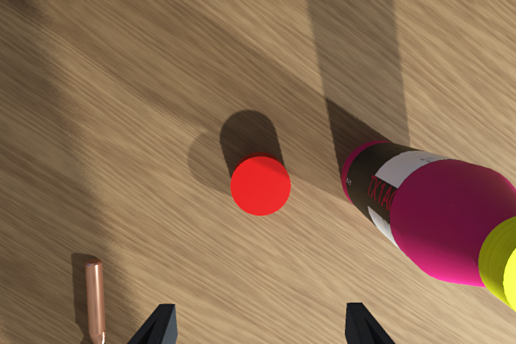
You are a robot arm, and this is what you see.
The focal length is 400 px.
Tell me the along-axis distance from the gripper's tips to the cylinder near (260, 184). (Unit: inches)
about 6 in

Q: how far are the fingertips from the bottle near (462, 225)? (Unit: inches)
about 3 in

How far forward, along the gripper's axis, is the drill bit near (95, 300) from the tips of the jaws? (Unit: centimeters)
about 15 cm

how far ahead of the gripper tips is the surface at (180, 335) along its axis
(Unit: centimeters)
about 16 cm

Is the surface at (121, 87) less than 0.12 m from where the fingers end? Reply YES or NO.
NO

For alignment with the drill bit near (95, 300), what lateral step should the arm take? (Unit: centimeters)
11 cm left

